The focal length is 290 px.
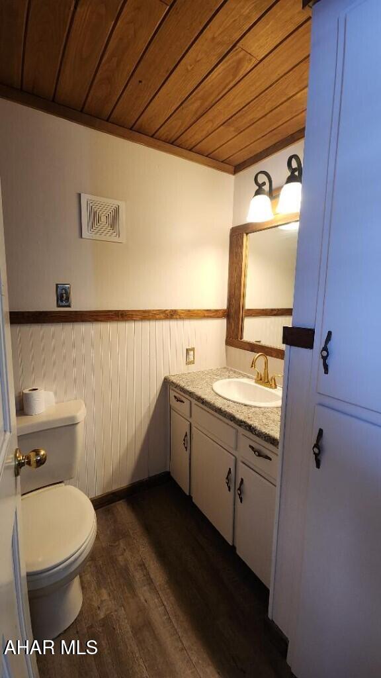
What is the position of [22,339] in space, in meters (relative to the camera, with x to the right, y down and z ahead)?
(-0.87, 0.00, 1.49)

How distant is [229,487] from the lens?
1.43 m

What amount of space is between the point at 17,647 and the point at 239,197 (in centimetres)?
227

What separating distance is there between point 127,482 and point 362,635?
1.47m

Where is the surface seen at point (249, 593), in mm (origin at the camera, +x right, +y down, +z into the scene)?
(275, 1196, 1343)

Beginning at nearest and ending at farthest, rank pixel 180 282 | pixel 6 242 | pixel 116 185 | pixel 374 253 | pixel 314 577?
pixel 374 253 → pixel 314 577 → pixel 6 242 → pixel 116 185 → pixel 180 282

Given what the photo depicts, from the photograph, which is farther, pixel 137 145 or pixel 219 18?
pixel 137 145

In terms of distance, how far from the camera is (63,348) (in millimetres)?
1603

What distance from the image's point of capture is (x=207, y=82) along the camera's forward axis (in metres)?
1.24

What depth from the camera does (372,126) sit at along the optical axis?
0.71 m

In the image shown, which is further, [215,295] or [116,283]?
[215,295]

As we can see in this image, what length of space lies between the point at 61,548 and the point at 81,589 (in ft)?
1.50

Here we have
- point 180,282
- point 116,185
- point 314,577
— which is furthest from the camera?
point 180,282

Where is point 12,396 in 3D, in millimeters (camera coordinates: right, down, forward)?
(-496, 159, 795)

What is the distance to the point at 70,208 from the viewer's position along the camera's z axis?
1539mm

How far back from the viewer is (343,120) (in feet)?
2.52

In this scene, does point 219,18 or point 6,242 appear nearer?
point 219,18

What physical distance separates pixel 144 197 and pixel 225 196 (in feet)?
2.03

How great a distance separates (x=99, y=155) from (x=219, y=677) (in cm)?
239

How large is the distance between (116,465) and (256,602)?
105cm

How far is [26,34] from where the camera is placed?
3.36ft

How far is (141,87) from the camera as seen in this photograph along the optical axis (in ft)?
4.21

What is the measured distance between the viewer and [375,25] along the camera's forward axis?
2.26 feet
